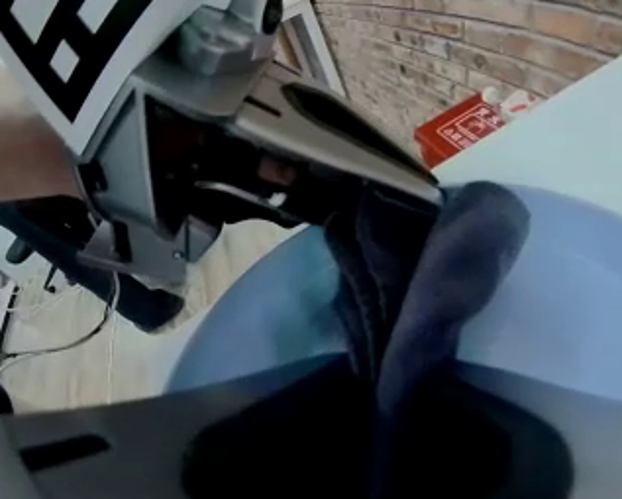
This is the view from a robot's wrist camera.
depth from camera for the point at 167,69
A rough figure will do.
7 cm.

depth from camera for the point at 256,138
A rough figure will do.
9 cm.

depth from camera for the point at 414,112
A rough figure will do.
92 cm.

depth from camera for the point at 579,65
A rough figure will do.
28 cm.

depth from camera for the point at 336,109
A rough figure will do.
13 cm.

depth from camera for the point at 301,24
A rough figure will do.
131 cm.

